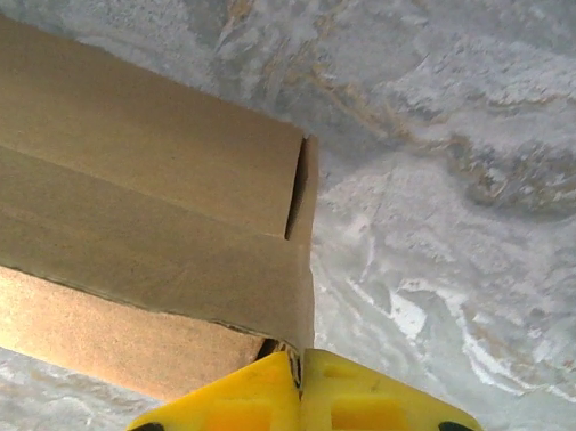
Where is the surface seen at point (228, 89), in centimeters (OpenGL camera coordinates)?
(-3.5, 7.4, -26.0)

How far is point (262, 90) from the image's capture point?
260mm

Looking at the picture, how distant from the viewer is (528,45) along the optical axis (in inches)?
10.02

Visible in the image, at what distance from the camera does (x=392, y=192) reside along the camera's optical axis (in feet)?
0.898

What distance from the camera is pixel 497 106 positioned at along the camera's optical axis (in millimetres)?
262

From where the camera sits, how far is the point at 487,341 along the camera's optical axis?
297 mm

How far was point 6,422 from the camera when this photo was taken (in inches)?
12.13

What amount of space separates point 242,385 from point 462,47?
0.245 meters

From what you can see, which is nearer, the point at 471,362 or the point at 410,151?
the point at 410,151

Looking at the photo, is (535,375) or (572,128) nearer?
(572,128)

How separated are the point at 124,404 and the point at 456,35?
31.7 centimetres

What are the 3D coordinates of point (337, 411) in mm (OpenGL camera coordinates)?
(8, -31, -71)

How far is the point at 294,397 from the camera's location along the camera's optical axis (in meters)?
0.072

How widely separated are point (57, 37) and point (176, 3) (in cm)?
7.0

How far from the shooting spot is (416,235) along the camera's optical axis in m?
0.280

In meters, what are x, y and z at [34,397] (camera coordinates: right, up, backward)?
(-0.171, -0.123, -0.304)

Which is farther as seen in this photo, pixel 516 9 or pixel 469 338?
pixel 469 338

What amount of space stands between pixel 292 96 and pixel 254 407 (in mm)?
214

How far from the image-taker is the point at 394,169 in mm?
271

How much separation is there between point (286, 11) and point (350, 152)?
0.089 m
